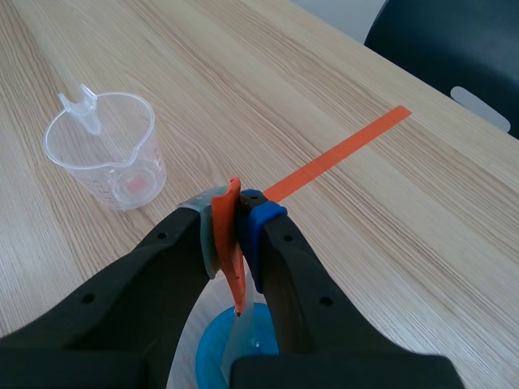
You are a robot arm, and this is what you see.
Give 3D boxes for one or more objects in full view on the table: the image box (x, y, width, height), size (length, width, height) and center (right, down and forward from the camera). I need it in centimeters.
clear plastic measuring cup: [43, 84, 123, 126]; [9.8, 9.0, 8.8]; [-13.4, -3.8, 30.5] cm

